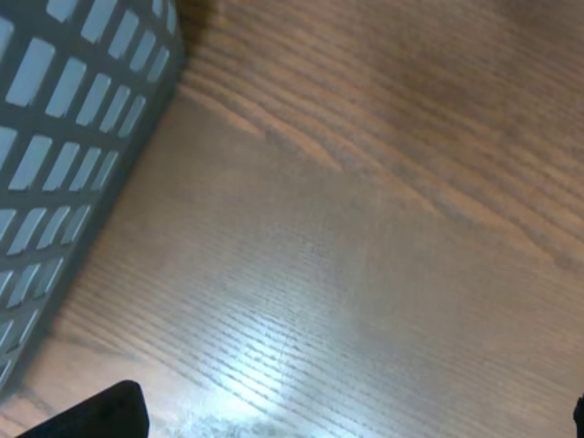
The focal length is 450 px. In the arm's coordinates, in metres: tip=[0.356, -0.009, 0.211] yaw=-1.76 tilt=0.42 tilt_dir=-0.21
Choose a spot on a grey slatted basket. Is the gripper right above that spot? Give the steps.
Grey slatted basket: pixel (44, 75)
Going straight down, the gripper lands at: (351, 287)
Error right in the image ≈ -0.124 m
Error up in the image ≈ 0.098 m
Image right, in the arm's axes = (cos(yaw), sin(yaw)) = (cos(-1.76), sin(-1.76)) = (-0.188, -0.982)
Image up, in the arm's axes = (-sin(yaw), cos(yaw)) = (0.982, -0.188)
Move = error right × image right + error up × image up = -0.124 × (-0.188, -0.982) + 0.098 × (0.982, -0.188) = (0.120, 0.103) m
New position = tip + move = (0.356, -0.009) + (0.120, 0.103) = (0.476, 0.094) m
Distance to move = √(0.120² + 0.103²) = 0.158 m
Lined up (within 0.02 m)? 0.158 ≥ 0.02, so no
